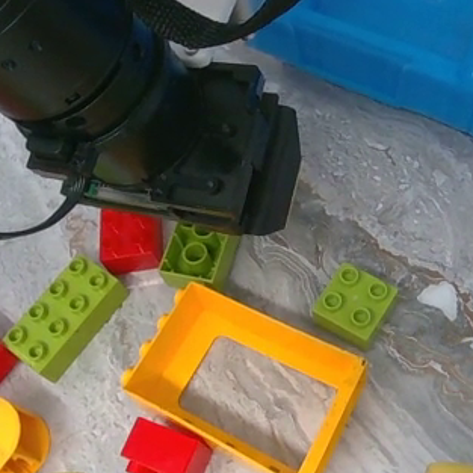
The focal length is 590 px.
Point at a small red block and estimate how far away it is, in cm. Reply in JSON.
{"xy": [165, 454], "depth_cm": 26.1}
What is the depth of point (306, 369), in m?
0.298
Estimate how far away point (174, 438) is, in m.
0.263
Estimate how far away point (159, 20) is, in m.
0.169
